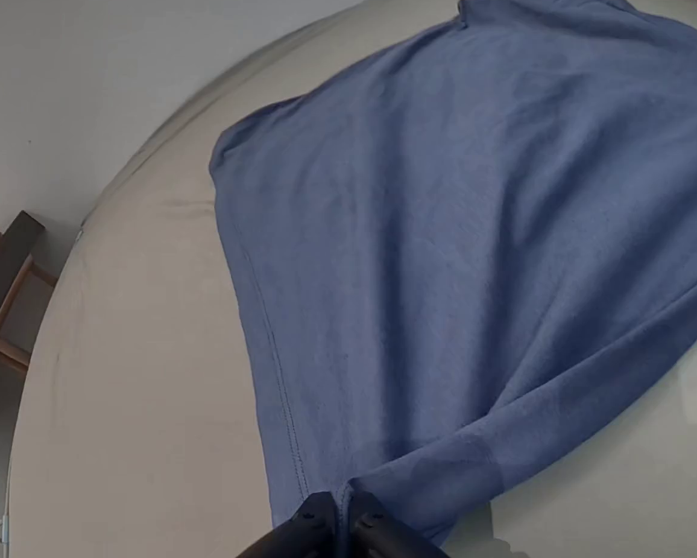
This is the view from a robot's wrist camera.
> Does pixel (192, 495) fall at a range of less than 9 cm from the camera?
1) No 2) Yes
1
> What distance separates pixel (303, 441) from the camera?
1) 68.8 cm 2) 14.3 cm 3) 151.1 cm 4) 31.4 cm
2
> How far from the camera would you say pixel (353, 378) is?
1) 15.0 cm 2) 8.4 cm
1
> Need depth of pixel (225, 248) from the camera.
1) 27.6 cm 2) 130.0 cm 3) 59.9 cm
1
